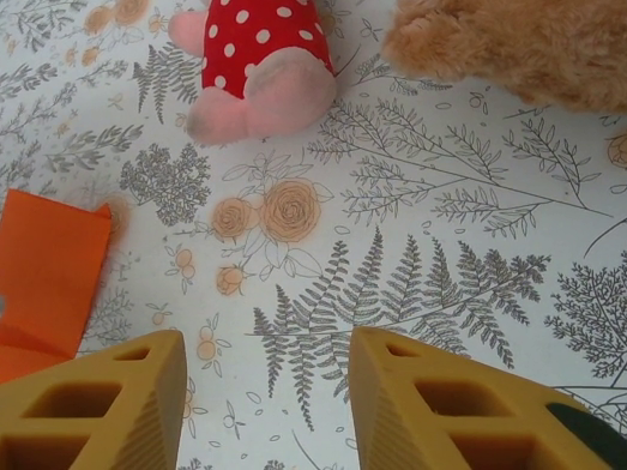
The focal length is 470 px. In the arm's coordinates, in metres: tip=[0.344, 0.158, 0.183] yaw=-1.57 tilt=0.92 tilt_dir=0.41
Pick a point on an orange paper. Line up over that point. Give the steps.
Orange paper: at (49, 251)
Spot straight below the gripper: (424, 354)
Error right in the picture ≈ -0.245 m
Error up in the picture ≈ 0.071 m
Picture right, in the arm's axes = (cos(yaw), sin(yaw)) = (cos(-1.57), sin(-1.57)) = (0.001, -1.000)
Picture up, in the arm's axes = (-sin(yaw), cos(yaw)) = (1.000, 0.001)
Move = error right × picture right + error up × picture up = -0.245 × (0.001, -1.000) + 0.071 × (1.000, 0.001) = (0.071, 0.245) m
Goal = tip + move = (0.344, 0.158) + (0.071, 0.245) = (0.415, 0.403) m
Length of the move = √(0.071² + 0.245²) = 0.255 m
Lined up to begin with (within 0.02 m)? 0.255 ≥ 0.02, so no
